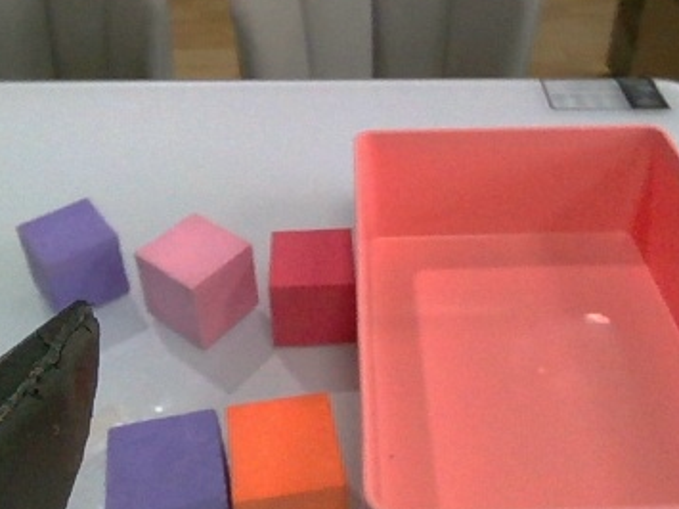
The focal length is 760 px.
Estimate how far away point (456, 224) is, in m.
0.651
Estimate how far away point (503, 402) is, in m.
0.520
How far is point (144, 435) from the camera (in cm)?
41.6
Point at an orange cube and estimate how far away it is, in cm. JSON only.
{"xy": [287, 471], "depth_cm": 40.2}
